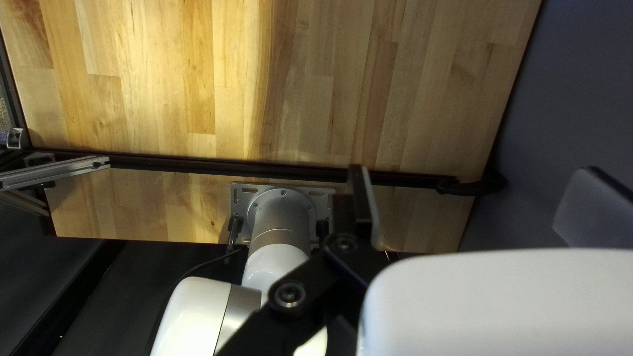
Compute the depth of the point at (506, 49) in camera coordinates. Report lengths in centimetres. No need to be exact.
55 centimetres
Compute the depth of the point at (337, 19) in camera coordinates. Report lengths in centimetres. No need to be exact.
51 centimetres
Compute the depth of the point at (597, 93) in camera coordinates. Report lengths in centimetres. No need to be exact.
43 centimetres
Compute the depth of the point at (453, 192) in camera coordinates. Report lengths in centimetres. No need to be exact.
60 centimetres
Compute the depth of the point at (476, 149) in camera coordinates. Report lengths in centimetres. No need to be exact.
62 centimetres
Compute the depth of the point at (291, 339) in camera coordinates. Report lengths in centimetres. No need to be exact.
9 centimetres
